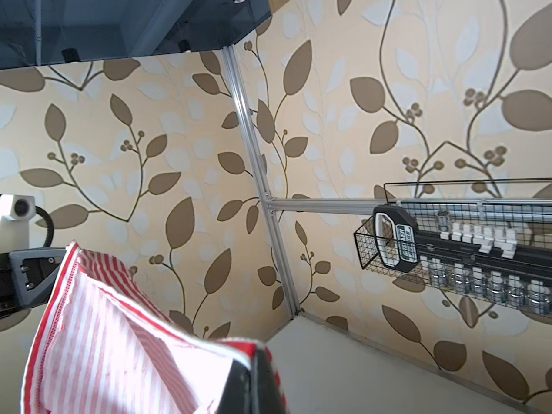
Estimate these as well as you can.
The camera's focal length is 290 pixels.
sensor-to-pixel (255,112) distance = 998 millimeters
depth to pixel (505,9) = 492 millimeters
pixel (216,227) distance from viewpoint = 975 millimeters
